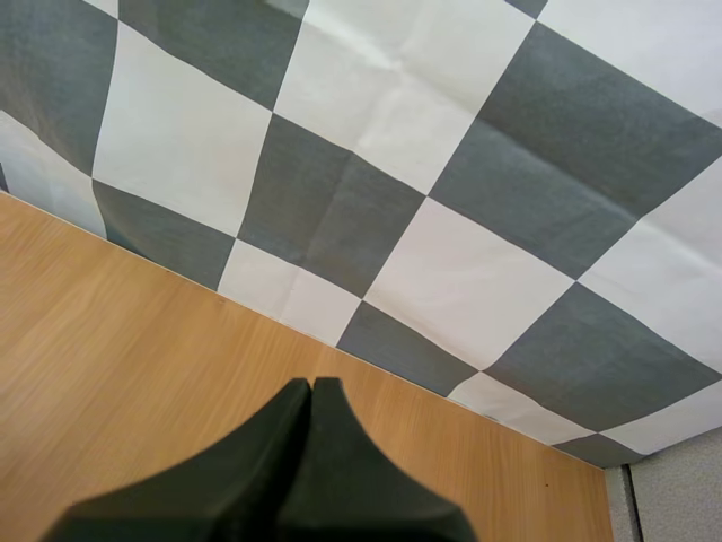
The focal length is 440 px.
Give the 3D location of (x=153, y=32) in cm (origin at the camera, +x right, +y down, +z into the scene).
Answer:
(-18.1, -20.9, 37.2)

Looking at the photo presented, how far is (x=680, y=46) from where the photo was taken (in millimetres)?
275

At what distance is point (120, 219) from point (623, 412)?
59.0cm

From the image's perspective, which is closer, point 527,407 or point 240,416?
point 240,416

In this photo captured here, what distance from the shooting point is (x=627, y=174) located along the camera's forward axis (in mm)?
329

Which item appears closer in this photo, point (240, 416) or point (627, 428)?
point (240, 416)

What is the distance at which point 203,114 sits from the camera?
0.405 metres

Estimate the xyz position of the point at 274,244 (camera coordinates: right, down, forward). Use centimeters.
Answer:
(-9.7, -3.4, 47.8)

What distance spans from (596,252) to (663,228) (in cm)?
5.2

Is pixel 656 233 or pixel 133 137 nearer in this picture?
pixel 656 233

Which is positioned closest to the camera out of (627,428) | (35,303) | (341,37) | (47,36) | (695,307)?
(341,37)

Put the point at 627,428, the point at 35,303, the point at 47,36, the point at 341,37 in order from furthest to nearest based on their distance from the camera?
the point at 627,428
the point at 35,303
the point at 47,36
the point at 341,37

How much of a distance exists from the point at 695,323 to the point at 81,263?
0.608 meters

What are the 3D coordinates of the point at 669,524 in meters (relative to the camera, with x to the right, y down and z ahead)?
(0.332, 0.271, 0.472)

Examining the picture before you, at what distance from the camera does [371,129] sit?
379mm

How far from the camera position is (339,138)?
390mm

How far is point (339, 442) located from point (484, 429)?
1.705ft

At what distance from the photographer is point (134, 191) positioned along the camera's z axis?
1.522 feet

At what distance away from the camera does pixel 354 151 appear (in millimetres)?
394

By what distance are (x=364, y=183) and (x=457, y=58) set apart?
133 mm

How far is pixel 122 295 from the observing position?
1.548 ft

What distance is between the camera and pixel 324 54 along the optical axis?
351 mm

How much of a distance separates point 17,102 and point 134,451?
0.371 metres
